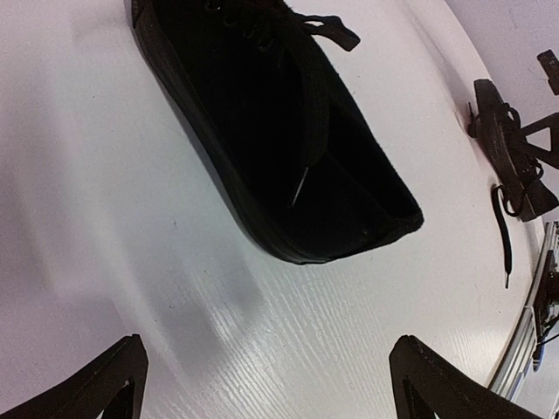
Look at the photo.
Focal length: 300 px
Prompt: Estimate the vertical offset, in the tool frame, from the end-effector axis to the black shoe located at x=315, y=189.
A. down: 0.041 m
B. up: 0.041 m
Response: B. up: 0.041 m

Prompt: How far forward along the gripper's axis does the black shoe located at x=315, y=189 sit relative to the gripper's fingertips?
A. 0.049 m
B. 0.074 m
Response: A. 0.049 m

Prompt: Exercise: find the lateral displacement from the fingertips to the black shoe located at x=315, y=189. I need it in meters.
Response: right: 0.017 m

